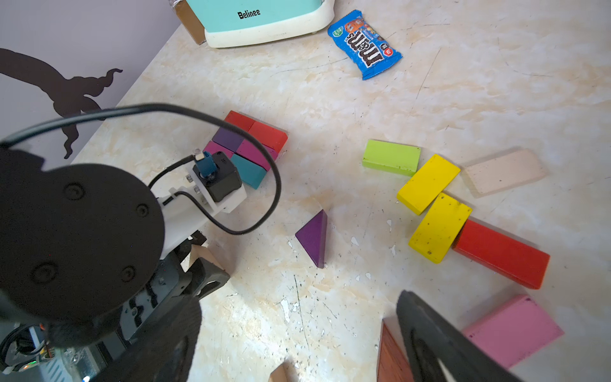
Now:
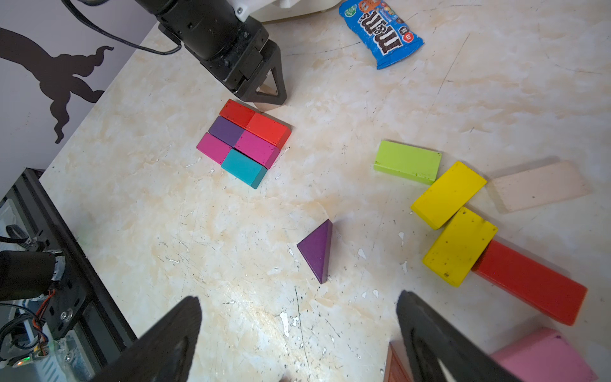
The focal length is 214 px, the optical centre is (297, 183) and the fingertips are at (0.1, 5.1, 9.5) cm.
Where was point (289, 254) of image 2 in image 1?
[288, 246]
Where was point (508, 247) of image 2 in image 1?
[483, 226]
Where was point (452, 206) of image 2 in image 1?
[432, 193]
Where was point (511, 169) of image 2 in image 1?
[482, 159]
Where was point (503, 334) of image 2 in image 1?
[483, 303]
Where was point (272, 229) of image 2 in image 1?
[272, 224]
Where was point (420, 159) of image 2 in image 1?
[402, 153]
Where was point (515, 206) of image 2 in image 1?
[485, 189]
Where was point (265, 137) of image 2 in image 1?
[264, 142]
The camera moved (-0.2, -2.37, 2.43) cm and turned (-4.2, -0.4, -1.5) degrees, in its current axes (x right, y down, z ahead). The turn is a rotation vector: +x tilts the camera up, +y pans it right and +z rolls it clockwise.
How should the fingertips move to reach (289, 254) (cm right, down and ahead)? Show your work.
In image 1: (288, 246)
Lens distortion: small
With the camera's turn undone = (288, 246) rotated by (4.2, 0.4, 1.5) degrees = (288, 229)
Parallax in y = 229 − 254 = -25 px
Pixels from centre = 229 − 183 = 46 px
Depth = (focal length × move down − pixels from centre × move ahead) / parallax = (214 × (-2.37) − 46 × 2.43) / (-25) = (-507.18 − 111.78) / (-25) = -618.96 / (-25) = 24.8 cm
Right of the camera ≈ -1.0 cm
Down from the camera ≈ 7.6 cm
Offset = (right, down, depth) − fingertips = (-1.0, 7.6, 24.8) − (0.1, 5.1, 9.5) = (-1.1, 2.5, 15.3) cm
Is that point where the fingertips would close? no
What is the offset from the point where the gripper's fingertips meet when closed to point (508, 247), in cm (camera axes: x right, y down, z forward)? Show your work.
In image 1: (483, 226)
Lens distortion: small
With the camera's turn undone = (483, 226) rotated by (4.2, 0.4, 1.5) degrees = (482, 215)
Parallax in y = 215 − 247 = -32 px
Pixels from centre = 215 − 183 = 32 px
Depth = (focal length × move down − pixels from centre × move ahead) / parallax = (214 × (-2.37) − 32 × 2.43) / (-32) = (-507.18 − 77.76) / (-32) = -584.94 / (-32) = 18.3 cm
Right of the camera ≈ 18.1 cm
Down from the camera ≈ 5.1 cm
Offset = (right, down, depth) − fingertips = (18.1, 5.1, 18.3) − (0.1, 5.1, 9.5) = (18.0, 0.0, 8.8) cm
Is that point where the fingertips would close? no
